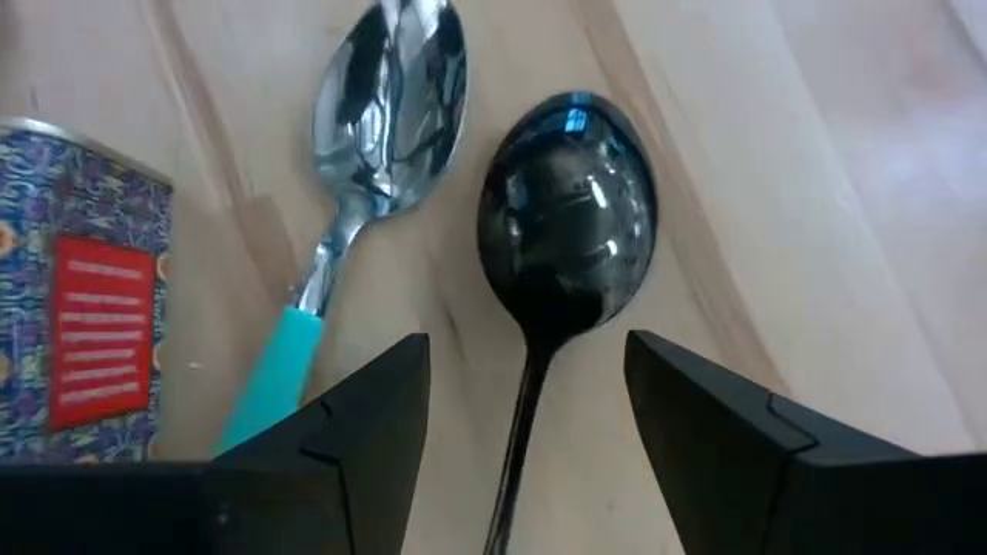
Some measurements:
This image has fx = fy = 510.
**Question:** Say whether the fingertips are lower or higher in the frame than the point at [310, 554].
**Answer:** higher

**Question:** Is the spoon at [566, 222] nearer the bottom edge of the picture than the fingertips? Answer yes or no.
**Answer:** no

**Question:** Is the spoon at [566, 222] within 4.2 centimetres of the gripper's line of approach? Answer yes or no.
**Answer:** yes

